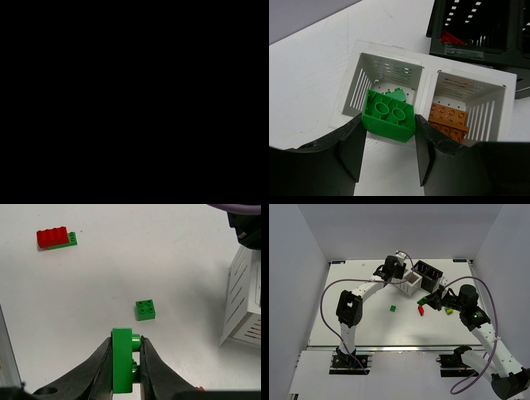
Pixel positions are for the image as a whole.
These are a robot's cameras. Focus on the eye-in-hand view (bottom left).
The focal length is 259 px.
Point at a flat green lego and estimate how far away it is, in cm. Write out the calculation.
Pixel: (122, 360)
Opposite edges: (125, 328), (125, 392)
Span in pixels = 392 − 328 = 64 px
True span ≈ 3.1 cm
Depth = focal length × true span ÷ span in pixels = 259 × 3.1 ÷ 64 = 12.5 cm
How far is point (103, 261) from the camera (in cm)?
54.8
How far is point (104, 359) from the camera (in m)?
0.108
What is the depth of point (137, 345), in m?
0.131
